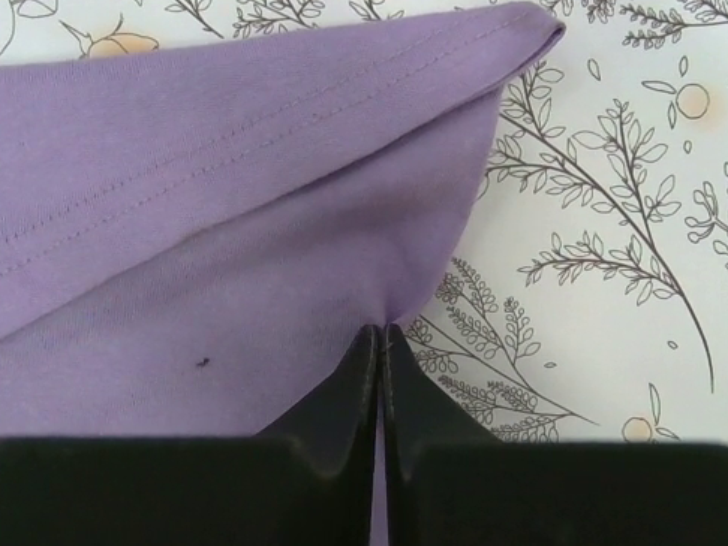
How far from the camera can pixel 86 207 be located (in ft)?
0.475

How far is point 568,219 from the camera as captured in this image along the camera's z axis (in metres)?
0.152

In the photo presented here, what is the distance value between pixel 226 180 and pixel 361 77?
0.136 ft

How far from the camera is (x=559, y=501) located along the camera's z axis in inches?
1.24

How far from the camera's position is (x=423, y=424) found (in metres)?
0.085

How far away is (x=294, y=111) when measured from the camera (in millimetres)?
143

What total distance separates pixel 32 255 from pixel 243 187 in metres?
0.054

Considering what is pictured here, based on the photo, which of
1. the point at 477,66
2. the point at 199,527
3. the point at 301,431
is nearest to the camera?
the point at 199,527

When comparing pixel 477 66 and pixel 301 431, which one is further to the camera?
pixel 477 66

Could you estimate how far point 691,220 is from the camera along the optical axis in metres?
0.153

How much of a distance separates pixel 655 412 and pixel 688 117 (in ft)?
0.262

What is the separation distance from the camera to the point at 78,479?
0.033 m

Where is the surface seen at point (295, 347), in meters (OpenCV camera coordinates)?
(-0.018, 0.019, 0.153)

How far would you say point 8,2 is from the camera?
14.4 cm

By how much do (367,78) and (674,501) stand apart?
0.128 metres

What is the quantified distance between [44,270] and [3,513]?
129 mm

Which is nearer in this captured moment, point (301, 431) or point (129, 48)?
point (301, 431)

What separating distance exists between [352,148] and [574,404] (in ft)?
0.296

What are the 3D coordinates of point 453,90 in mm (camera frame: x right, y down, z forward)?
(22, -45, 143)

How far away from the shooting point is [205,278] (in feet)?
0.489

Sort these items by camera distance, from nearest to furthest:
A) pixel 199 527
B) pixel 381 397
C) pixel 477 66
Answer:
pixel 199 527 → pixel 381 397 → pixel 477 66

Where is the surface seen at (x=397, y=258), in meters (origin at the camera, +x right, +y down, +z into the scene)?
(0.009, -0.004, 0.152)
